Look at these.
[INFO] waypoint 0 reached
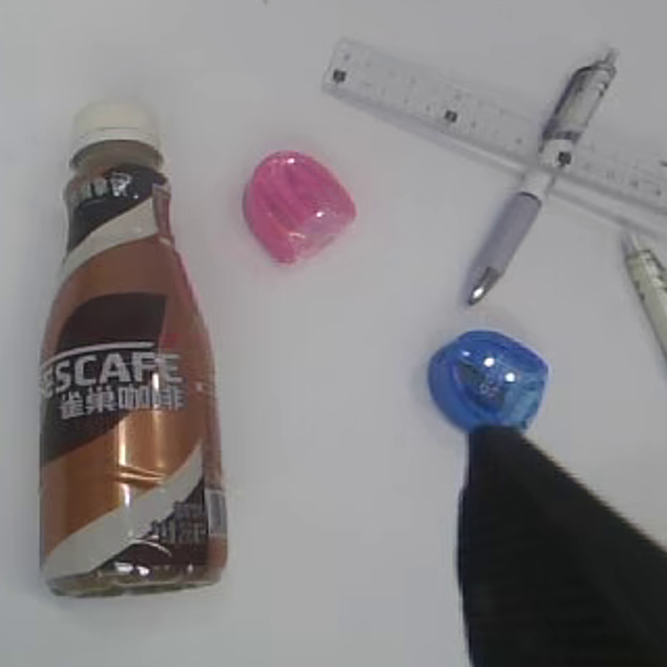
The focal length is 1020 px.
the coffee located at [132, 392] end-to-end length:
16.2cm
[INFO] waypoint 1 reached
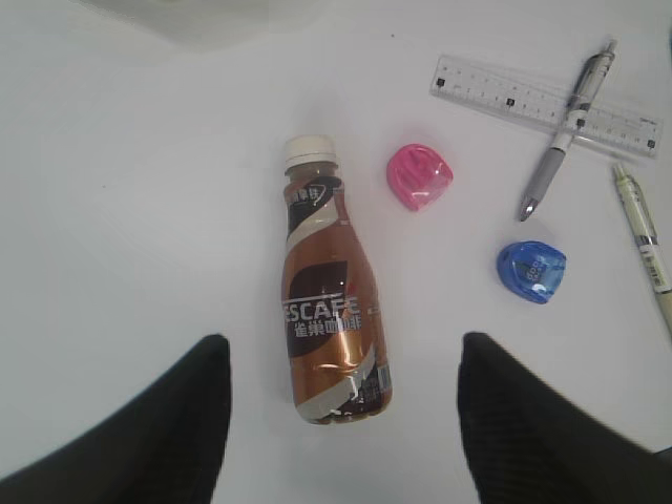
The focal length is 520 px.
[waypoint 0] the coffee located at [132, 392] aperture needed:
5.4cm
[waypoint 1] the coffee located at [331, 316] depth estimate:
28.1cm
